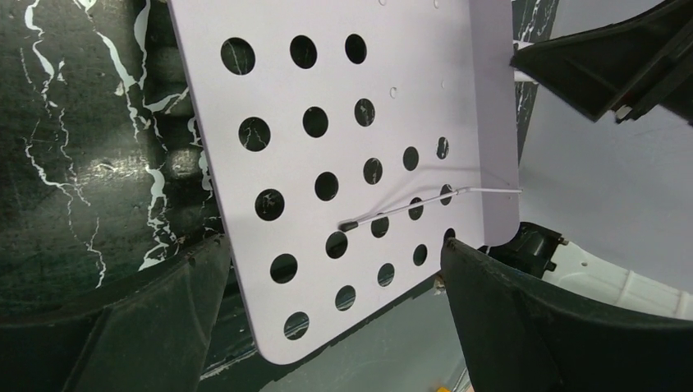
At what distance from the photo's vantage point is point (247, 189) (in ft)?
0.669

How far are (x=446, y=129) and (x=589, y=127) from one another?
0.529 m

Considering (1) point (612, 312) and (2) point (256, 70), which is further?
(2) point (256, 70)

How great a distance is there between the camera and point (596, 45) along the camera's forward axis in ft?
0.825

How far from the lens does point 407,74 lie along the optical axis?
27.7 cm

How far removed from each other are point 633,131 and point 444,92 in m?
0.542

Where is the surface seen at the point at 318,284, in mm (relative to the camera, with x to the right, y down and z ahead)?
(-20, 61, 244)

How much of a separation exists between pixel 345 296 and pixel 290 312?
4.8cm

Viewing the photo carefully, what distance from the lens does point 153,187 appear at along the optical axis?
0.221 meters

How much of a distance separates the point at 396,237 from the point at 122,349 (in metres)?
0.233

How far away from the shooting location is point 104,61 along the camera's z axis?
18.5cm

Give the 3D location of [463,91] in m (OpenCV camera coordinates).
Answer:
(0.107, -0.095, 0.326)

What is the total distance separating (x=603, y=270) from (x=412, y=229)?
1.045ft

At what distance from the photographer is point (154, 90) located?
206 mm

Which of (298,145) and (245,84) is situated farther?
(298,145)

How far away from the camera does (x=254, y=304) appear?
0.706ft

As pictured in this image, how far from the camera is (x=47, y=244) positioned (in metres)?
0.188

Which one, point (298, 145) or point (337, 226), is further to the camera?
point (337, 226)

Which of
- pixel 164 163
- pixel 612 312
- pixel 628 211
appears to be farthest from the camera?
pixel 628 211

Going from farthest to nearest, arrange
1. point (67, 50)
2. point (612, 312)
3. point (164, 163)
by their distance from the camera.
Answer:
1. point (164, 163)
2. point (67, 50)
3. point (612, 312)

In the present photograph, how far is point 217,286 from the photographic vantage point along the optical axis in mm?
132

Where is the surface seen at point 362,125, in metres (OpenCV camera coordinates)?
(0.011, -0.051, 0.256)

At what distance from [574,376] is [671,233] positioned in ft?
2.541
